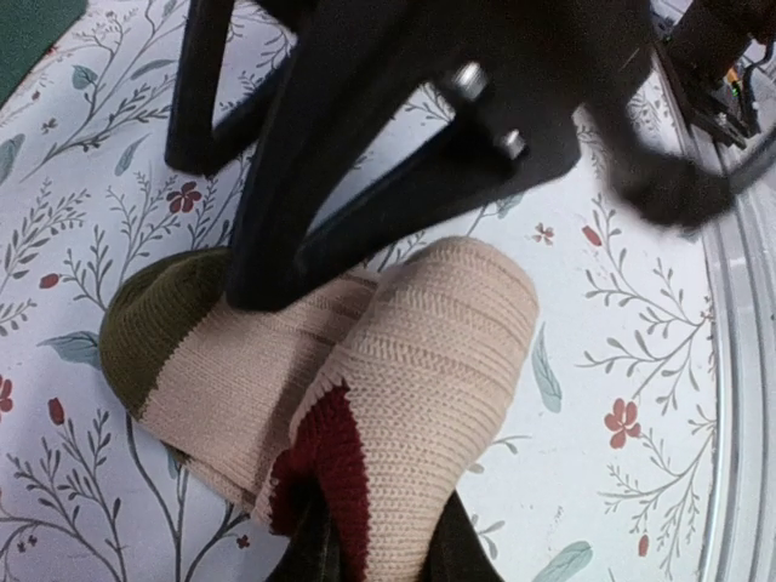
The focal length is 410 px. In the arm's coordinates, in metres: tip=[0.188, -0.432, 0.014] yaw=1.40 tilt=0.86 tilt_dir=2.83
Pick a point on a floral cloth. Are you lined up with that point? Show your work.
Floral cloth: at (591, 488)
Spot straight below the gripper: (385, 494)
Gap right in the image ≈ 0.074 m
Gap up in the image ≈ -0.006 m
Image right, in the arm's axes = (cos(yaw), sin(yaw)) = (cos(1.40), sin(1.40)) = (0.170, 0.985)
Image up, in the arm's axes = (-sin(yaw), cos(yaw)) = (-0.985, 0.170)
Move = gap right · image right + gap up · image up = 0.074 · (0.170, 0.985) + (-0.006) · (-0.985, 0.170) = (0.018, 0.072) m
Goal = tip + move = (0.188, -0.432) + (0.018, 0.072) = (0.206, -0.360) m
Distance to move = √(0.018² + 0.072²) = 0.074 m
Lined up (within 0.02 m)? 0.074 ≥ 0.02, so no
